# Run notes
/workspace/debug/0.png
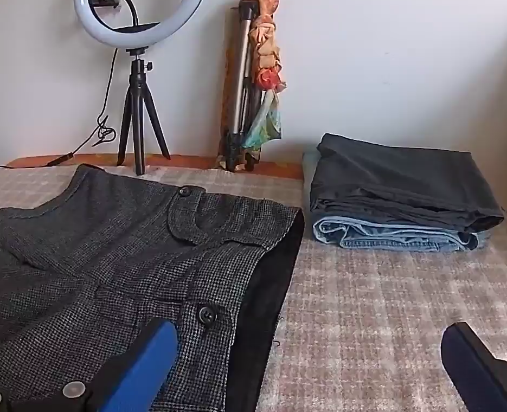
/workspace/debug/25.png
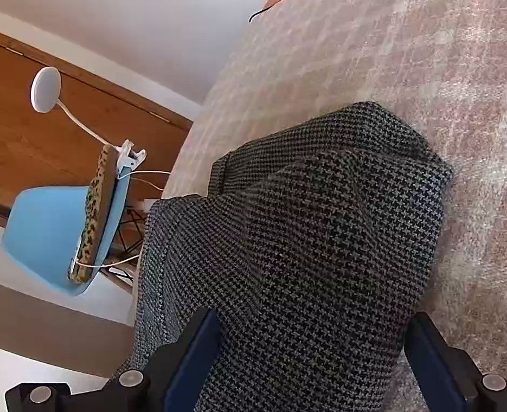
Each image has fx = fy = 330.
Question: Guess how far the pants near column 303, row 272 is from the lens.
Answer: 10.8 centimetres

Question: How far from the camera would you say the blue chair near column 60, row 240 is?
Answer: 100.3 centimetres

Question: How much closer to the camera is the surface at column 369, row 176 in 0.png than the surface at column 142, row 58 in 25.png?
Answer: 84.9 centimetres

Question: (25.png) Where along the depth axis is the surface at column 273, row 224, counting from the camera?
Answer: 12.3 centimetres

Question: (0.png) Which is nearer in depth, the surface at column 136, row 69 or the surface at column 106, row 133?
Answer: The surface at column 136, row 69

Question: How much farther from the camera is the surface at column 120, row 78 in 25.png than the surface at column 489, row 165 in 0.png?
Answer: 93.7 centimetres

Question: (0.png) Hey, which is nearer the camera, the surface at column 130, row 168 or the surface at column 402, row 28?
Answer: The surface at column 402, row 28

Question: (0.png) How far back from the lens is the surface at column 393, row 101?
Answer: 55.0 centimetres

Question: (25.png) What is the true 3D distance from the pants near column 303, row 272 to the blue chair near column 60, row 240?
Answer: 112.9 centimetres

